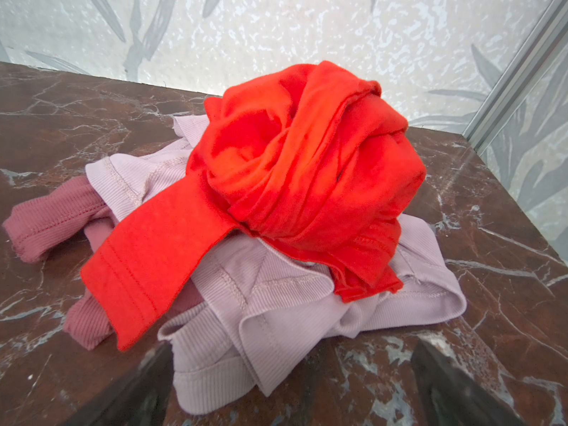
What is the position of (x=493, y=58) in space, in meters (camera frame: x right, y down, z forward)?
(0.320, -0.221, 0.359)

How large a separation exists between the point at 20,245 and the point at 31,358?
0.219 feet

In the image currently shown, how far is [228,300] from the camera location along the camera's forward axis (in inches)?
4.89

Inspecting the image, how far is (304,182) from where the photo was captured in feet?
0.38

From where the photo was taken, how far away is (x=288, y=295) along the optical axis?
13.3 centimetres

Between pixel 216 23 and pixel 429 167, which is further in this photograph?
pixel 216 23

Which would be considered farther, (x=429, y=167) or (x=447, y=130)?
(x=447, y=130)

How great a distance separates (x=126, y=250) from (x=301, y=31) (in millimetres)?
369

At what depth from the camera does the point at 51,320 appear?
0.516ft

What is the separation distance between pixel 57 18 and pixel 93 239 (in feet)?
1.30

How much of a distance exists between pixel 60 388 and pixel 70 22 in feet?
1.55

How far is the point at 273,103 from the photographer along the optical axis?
13.0 cm

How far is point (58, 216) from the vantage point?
0.17 metres

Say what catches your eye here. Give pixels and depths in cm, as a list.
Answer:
- red cloth [290, 166]: 11.5 cm
- back wall [290, 36]: 36.2 cm
- lilac cloth [290, 305]: 12.9 cm

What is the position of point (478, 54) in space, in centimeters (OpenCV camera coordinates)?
(29.6, -22.6, 35.7)

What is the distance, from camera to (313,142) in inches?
4.47

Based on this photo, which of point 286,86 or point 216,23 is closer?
point 286,86

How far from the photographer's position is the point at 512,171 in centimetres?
37.0
